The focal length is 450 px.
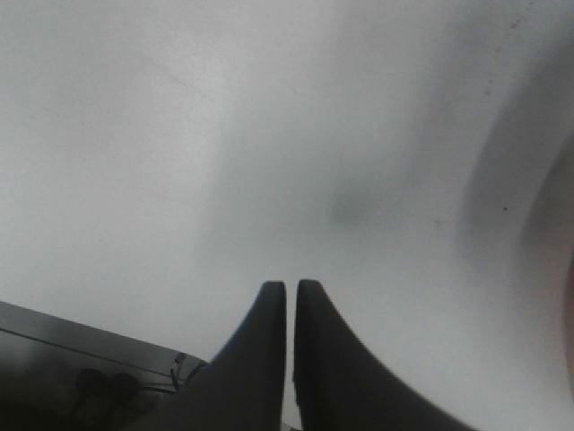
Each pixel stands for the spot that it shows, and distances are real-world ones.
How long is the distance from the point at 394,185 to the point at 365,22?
0.058 meters

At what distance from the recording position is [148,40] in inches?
6.23

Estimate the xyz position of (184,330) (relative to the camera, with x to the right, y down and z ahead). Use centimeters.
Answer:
(-4.5, 5.8, 19.7)

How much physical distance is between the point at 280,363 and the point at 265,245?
10.2 centimetres

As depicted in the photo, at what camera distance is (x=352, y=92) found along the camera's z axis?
6.26 inches

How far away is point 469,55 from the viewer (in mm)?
152

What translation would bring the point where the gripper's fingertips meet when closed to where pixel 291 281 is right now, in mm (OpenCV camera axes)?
(2, 3, 65)

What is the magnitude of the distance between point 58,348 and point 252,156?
12.8 centimetres

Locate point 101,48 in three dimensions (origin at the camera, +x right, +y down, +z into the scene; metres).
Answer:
(-0.066, -0.053, 0.160)

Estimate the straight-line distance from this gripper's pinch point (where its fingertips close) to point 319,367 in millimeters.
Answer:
43

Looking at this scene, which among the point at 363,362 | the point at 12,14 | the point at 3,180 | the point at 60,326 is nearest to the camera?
the point at 363,362

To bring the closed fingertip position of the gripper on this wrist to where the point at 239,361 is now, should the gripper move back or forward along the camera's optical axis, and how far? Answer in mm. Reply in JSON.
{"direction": "back", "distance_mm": 42}

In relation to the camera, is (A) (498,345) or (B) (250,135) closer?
(B) (250,135)

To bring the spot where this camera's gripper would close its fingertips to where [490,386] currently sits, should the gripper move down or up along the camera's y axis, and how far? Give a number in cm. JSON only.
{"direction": "down", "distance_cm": 4.9}

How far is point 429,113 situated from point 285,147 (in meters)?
0.053

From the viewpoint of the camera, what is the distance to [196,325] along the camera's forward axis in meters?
0.195

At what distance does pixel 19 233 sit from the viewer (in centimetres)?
18.7

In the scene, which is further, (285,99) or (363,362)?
(285,99)

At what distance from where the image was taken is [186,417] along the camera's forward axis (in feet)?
0.201

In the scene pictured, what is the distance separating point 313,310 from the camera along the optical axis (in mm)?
99

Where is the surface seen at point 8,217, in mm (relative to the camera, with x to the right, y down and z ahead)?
(-114, 8, 185)

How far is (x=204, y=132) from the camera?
167 millimetres

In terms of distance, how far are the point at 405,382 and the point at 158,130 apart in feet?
0.484

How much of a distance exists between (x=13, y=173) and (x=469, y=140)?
0.174m

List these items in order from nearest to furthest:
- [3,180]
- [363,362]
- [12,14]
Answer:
[363,362]
[12,14]
[3,180]

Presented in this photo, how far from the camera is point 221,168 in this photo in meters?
0.172
